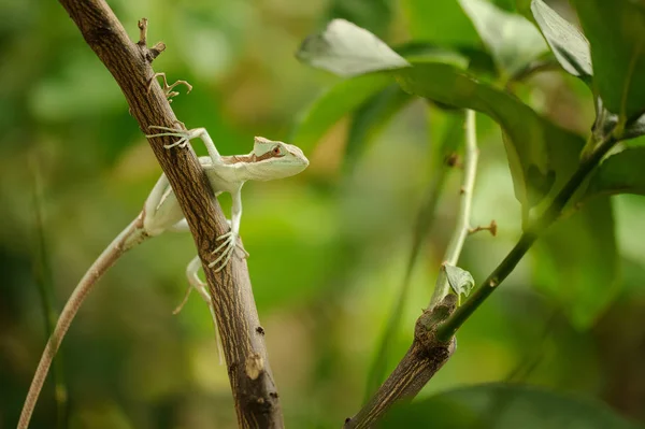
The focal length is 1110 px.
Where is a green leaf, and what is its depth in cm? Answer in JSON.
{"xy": [514, 122], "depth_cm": 62.2}
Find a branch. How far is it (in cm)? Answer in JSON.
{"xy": [525, 240], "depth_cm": 59.3}
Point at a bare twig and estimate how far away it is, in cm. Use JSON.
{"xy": [462, 209], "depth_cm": 70.7}
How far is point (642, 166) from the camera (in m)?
0.606
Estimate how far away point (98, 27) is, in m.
0.555
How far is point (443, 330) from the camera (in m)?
0.593
